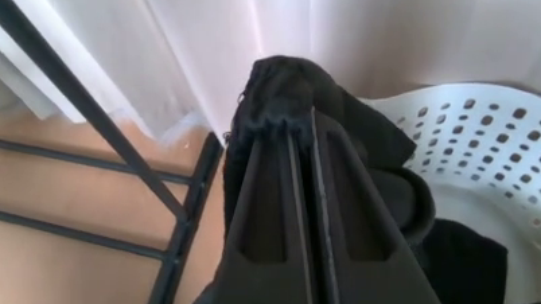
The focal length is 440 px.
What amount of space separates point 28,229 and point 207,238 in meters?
0.402

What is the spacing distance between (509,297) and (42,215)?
93.9 cm

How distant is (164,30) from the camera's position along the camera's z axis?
0.616m

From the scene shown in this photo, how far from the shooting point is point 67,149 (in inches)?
40.46

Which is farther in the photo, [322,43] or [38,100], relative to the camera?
[38,100]

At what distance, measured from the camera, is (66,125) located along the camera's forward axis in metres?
1.059

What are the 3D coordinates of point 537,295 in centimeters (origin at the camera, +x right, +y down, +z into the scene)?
(44.2, 23.7, 72.5)

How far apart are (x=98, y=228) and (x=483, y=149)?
29.99 inches

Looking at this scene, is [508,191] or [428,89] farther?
[508,191]

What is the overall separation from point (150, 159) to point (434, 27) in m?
0.682

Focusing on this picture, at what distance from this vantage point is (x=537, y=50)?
0.528 meters

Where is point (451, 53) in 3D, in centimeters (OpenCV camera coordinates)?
(23.3, -12.7, 56.0)

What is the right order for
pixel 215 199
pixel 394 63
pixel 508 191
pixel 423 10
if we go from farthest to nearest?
pixel 215 199, pixel 508 191, pixel 394 63, pixel 423 10

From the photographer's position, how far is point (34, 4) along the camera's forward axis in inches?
25.17

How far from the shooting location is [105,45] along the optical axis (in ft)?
2.373

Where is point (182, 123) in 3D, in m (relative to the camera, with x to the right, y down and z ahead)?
(-0.198, -0.066, 0.987)

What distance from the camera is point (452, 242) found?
786 millimetres

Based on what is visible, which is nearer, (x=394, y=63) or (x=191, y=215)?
(x=394, y=63)

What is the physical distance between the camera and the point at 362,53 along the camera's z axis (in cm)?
61.7

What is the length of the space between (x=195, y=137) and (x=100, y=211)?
0.860 feet

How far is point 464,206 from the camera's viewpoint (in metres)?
0.831

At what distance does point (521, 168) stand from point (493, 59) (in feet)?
0.798

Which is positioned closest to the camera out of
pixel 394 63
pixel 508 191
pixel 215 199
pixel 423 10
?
pixel 423 10
